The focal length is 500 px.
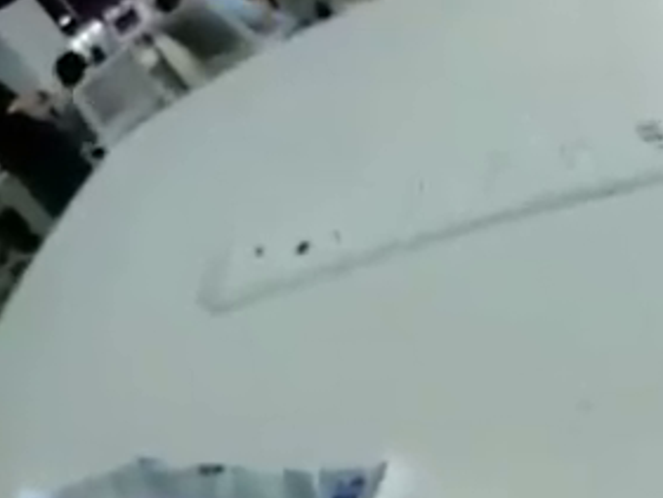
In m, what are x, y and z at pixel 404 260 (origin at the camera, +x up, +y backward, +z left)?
(-0.005, -0.234, -0.034)

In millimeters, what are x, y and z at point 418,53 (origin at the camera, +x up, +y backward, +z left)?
(185, -434, -78)

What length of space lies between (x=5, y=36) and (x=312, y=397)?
5.99 meters

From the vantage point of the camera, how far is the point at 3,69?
449.5cm

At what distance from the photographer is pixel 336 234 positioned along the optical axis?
0.28m

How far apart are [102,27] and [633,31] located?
3375 mm

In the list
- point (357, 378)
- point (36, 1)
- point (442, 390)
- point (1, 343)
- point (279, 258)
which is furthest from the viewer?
point (36, 1)

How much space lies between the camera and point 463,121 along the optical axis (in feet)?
0.99

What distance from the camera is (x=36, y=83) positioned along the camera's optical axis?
4.64m

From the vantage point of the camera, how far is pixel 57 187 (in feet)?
9.90

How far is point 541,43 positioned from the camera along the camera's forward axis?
0.34 metres

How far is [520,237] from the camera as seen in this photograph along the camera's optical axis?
209 mm

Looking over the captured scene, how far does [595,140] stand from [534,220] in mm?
68

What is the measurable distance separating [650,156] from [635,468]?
0.510 feet

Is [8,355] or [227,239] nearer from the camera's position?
[227,239]

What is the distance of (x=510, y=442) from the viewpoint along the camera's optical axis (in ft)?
0.47

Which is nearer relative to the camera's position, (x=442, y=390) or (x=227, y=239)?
(x=442, y=390)

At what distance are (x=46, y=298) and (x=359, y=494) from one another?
490 mm

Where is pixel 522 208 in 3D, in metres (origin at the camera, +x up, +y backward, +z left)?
(0.021, -0.220, -0.088)

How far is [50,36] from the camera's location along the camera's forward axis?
471.7 cm

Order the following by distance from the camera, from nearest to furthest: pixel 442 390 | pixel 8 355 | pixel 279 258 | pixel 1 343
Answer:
pixel 442 390, pixel 279 258, pixel 8 355, pixel 1 343

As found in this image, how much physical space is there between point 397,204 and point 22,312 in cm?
48.4

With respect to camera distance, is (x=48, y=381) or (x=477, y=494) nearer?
(x=477, y=494)
